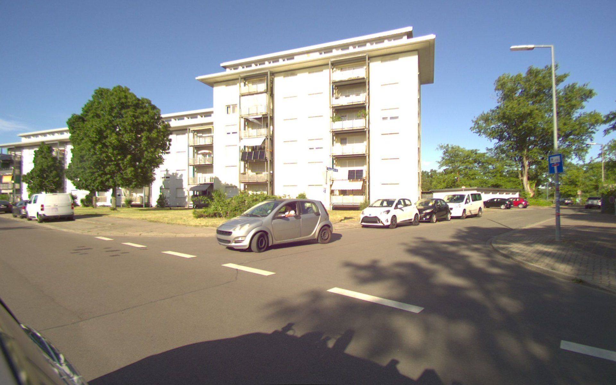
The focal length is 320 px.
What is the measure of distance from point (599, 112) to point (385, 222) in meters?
60.1

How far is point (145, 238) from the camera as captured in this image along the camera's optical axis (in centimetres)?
1118

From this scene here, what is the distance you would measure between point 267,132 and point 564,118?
50.3 metres

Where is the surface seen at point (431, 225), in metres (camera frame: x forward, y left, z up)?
(17.08, -6.81, -1.74)

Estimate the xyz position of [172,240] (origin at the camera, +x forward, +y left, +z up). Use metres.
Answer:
(10.77, 4.40, -1.61)

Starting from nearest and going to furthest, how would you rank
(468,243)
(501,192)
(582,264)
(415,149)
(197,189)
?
(582,264) → (468,243) → (415,149) → (197,189) → (501,192)

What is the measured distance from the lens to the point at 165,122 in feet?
103

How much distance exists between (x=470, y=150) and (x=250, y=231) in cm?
6454

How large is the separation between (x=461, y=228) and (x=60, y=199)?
2434 cm

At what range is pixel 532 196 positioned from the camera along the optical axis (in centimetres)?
5580

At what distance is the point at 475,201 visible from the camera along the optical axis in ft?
78.3

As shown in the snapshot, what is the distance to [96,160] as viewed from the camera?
28.0 meters

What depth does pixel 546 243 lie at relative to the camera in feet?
32.6

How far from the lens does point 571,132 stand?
55680mm

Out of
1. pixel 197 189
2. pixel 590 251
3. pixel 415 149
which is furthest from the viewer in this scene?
pixel 197 189

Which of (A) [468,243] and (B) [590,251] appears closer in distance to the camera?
(B) [590,251]

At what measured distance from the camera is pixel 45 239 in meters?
11.1

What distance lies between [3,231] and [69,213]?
825cm

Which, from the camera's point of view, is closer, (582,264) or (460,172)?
(582,264)

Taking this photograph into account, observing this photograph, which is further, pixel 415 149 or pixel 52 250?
pixel 415 149

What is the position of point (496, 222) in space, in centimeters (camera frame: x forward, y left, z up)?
(1925, -1159, -184)

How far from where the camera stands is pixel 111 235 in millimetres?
12134

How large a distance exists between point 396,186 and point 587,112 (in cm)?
4263
